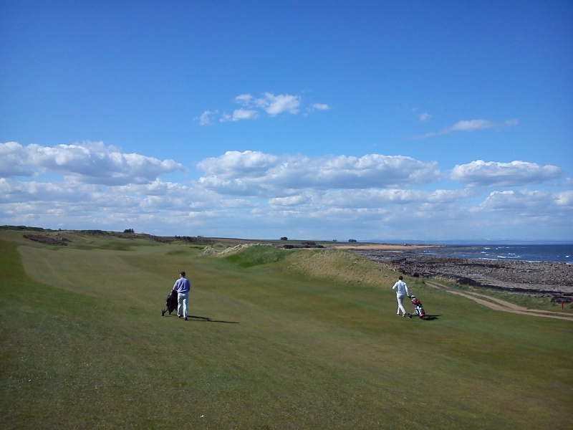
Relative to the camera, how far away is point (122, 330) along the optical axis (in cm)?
1653

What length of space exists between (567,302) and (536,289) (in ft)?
62.6

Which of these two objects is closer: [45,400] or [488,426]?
[45,400]

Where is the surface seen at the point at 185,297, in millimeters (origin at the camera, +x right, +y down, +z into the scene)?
(-4998, 4079, 22062)

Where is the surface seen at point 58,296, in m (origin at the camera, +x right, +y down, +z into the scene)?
(-12.03, 4.29, 23.59)

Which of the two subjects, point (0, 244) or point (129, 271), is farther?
point (0, 244)

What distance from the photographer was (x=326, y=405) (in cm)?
1060

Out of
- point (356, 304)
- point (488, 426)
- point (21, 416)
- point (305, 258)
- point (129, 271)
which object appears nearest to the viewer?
point (21, 416)

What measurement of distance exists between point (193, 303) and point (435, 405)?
18890 mm

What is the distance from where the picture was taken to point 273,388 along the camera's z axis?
1140cm

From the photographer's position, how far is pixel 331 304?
104 ft

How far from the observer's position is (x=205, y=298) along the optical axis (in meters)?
30.6

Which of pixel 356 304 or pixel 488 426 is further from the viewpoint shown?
pixel 356 304

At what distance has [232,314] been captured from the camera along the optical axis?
24.3 metres

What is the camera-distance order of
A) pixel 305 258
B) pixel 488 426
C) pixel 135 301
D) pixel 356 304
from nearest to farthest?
pixel 488 426 < pixel 135 301 < pixel 356 304 < pixel 305 258

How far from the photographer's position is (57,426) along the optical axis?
26.1 ft

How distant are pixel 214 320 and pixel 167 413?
13.1m

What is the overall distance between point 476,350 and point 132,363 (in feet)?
47.4

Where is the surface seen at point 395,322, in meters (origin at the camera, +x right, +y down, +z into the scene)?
(6.22, 6.18, 25.66)

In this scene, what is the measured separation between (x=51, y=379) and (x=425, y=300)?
31.4 m

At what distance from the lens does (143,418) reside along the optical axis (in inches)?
342

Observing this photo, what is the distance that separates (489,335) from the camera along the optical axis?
74.1 ft

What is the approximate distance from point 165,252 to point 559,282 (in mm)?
62344
